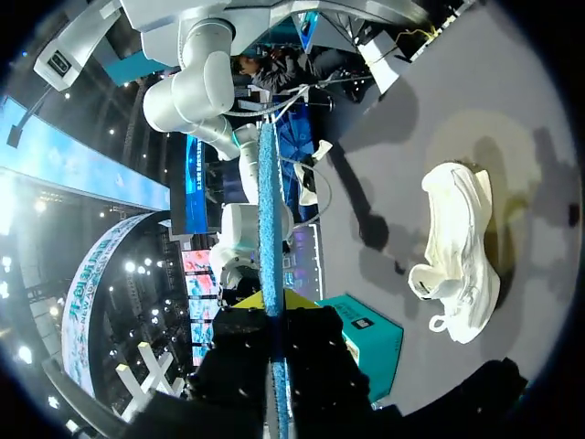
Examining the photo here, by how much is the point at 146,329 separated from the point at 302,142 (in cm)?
639.7

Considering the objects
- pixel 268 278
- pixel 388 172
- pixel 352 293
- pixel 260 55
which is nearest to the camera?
pixel 268 278

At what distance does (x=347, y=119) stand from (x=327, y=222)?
156.1 centimetres

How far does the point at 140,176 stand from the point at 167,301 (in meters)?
4.29

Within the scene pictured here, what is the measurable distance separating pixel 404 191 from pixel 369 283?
0.32m

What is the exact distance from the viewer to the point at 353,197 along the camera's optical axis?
2.072ft

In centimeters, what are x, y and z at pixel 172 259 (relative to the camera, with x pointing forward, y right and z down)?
(619.7, -421.6, 150.2)

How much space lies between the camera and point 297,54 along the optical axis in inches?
44.89

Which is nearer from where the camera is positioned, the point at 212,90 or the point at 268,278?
the point at 268,278

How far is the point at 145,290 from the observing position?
176.03 inches

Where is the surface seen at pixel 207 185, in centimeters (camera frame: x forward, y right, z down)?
(245.2, -107.1, -45.6)

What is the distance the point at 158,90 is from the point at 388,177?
1.807 feet

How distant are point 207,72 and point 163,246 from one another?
7093 millimetres

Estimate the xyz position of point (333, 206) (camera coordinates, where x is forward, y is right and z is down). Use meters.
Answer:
(0.812, 0.202, -0.054)

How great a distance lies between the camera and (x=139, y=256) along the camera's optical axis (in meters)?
4.45

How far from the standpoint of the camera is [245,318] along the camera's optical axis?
80 mm

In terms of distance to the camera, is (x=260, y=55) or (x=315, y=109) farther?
(x=315, y=109)

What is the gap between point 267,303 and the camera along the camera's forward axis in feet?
0.27

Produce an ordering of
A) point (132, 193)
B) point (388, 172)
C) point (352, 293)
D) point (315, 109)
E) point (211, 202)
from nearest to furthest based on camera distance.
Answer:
point (388, 172), point (352, 293), point (211, 202), point (315, 109), point (132, 193)

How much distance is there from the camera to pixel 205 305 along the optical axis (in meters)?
6.26

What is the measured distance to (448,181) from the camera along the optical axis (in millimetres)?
174

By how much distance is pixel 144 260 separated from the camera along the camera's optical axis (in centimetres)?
469.0

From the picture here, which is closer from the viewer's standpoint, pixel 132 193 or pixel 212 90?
pixel 212 90
